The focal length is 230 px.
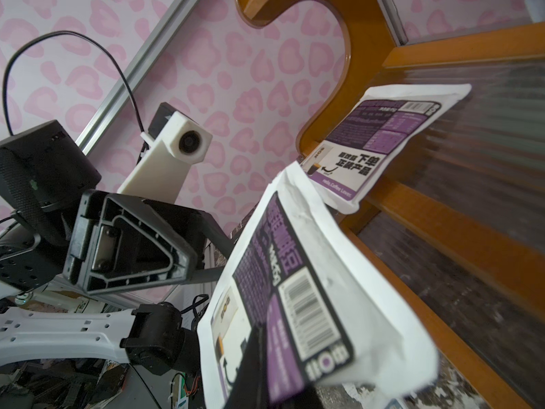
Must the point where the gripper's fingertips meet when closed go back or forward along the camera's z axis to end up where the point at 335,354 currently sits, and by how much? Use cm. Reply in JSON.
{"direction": "back", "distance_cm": 3.2}

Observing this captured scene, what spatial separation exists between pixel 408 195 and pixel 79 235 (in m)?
0.209

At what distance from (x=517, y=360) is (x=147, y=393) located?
645mm

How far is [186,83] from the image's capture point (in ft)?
1.742

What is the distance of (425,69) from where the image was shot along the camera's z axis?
0.670 ft

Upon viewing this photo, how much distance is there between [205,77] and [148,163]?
445 millimetres

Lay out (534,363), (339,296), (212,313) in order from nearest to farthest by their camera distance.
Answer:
1. (339,296)
2. (212,313)
3. (534,363)

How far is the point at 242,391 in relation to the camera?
0.061m

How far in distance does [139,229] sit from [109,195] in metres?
0.030

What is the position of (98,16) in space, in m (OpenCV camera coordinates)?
(-0.340, -0.343, 0.445)

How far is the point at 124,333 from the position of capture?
348mm

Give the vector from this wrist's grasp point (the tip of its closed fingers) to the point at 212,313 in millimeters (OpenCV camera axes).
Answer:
(-36, 11, 43)

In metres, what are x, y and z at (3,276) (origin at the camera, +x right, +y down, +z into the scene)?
(-0.249, 0.062, 0.209)

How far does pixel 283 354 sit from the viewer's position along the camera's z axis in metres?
0.071

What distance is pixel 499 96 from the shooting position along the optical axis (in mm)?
142

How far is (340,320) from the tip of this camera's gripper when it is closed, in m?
0.039

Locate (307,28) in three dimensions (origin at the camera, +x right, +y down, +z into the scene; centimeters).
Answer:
(8.3, -39.1, 54.9)

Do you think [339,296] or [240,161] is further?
[240,161]

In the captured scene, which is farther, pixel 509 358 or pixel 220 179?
pixel 220 179

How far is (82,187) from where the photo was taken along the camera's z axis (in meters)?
0.195

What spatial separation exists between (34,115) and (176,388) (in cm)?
60.4

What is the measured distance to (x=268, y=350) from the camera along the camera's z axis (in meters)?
0.075

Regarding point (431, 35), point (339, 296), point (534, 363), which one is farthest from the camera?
point (431, 35)

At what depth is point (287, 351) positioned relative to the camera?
2.80 inches

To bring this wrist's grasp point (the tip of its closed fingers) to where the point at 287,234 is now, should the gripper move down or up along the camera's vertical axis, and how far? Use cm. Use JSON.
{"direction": "up", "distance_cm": 3.8}

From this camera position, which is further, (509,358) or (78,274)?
(509,358)

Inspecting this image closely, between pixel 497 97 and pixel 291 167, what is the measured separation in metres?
0.136
